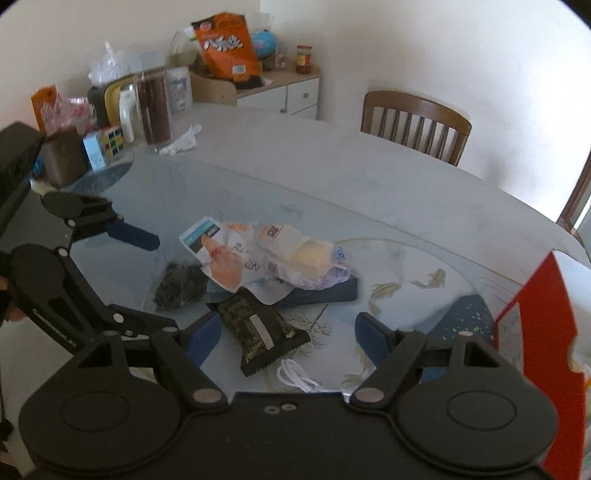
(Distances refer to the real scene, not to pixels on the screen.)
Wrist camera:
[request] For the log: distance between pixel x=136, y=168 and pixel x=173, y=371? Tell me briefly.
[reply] About 0.476 m apart.
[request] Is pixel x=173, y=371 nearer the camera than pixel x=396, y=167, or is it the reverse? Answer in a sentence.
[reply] Pixel x=173, y=371 sits closer.
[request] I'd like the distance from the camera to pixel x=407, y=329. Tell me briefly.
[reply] About 0.233 m.
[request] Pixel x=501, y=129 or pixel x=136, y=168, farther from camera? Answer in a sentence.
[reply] It would be pixel x=501, y=129.
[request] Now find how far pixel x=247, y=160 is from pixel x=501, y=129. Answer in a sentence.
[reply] The distance is about 1.073 m.
